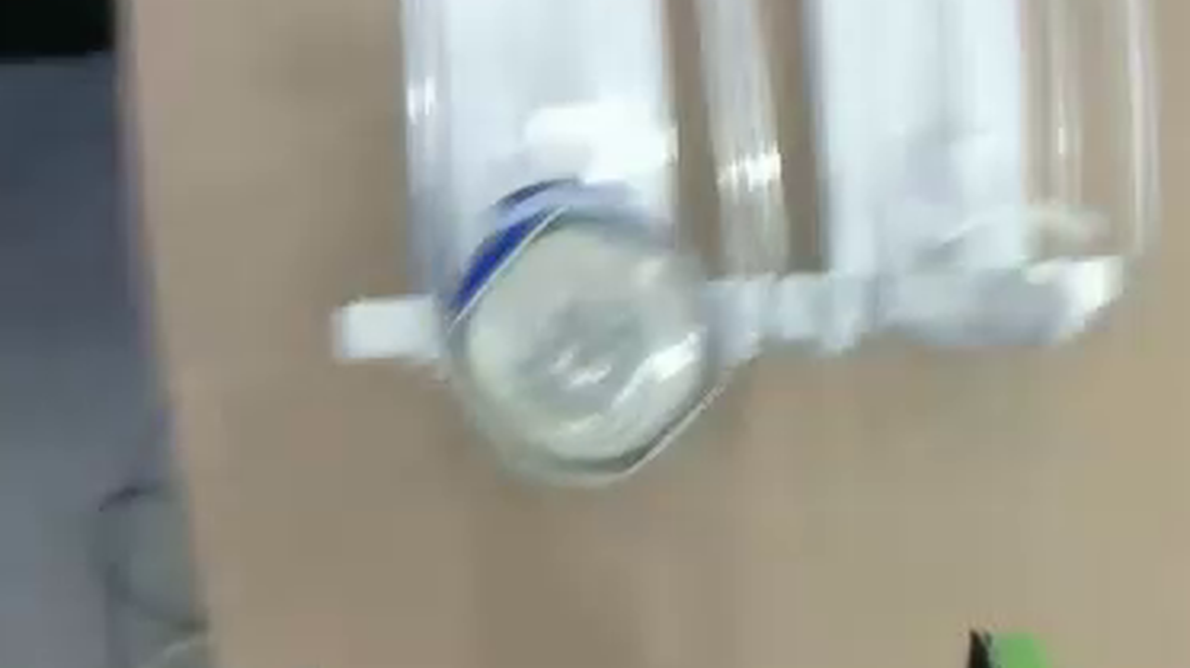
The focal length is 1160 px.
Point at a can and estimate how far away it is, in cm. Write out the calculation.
Pixel: (580, 340)
Endpoints: (482, 426), (674, 233)
Size in pixels = √((674 - 482)² + (426 - 233)²) = 272 px
Actual size ≈ 5.1 cm
Distance from the camera = focal length · actual size / size in pixels = 1160 · 5.1 / 272 = 21.8 cm
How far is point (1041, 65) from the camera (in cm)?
35.4
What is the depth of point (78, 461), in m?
1.268
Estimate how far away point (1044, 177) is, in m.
0.359
